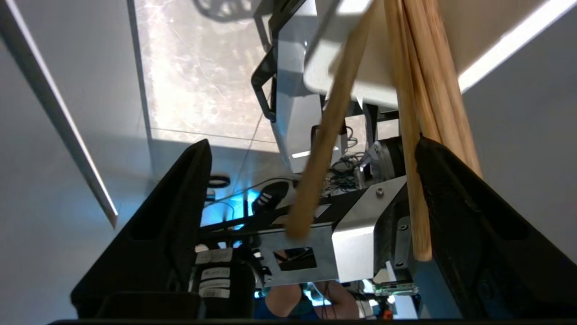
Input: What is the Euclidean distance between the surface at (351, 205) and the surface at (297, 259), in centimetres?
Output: 11.2
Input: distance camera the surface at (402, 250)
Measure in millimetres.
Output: 381
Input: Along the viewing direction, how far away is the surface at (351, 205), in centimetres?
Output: 35.8
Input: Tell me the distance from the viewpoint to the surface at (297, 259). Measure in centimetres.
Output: 40.2
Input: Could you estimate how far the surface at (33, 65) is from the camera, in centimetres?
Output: 29.7
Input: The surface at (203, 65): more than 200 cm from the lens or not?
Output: No.
